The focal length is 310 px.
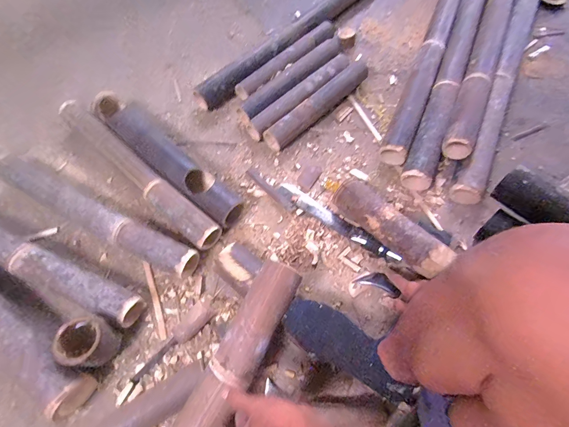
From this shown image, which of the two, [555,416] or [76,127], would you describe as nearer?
[555,416]

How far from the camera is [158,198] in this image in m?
0.697

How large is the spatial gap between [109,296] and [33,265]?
17.9cm

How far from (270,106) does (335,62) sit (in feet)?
0.832

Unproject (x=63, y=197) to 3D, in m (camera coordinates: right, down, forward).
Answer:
(-0.484, -0.034, 0.685)

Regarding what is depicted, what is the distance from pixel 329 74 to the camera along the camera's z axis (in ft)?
2.918

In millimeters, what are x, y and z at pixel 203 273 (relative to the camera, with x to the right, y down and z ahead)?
(-181, 134, 697)

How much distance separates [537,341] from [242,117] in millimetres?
752

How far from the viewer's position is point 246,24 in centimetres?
106.3

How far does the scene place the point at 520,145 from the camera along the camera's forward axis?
846 millimetres

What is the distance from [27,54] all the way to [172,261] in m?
0.920

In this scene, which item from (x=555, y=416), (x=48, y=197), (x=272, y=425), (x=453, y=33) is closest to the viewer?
(x=555, y=416)

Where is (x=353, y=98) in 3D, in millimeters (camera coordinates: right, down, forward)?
(198, -330, 899)

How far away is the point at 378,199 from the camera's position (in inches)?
26.36

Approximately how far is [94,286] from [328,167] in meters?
0.586

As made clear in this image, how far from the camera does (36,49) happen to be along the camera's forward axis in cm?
101.2

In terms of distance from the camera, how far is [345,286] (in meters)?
0.671

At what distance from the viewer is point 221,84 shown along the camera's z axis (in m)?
0.849

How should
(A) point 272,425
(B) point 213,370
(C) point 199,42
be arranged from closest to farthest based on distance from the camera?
(A) point 272,425, (B) point 213,370, (C) point 199,42

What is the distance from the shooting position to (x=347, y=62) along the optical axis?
0.939 meters

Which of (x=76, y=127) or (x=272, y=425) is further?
(x=76, y=127)

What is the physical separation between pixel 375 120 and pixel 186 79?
1.861 ft
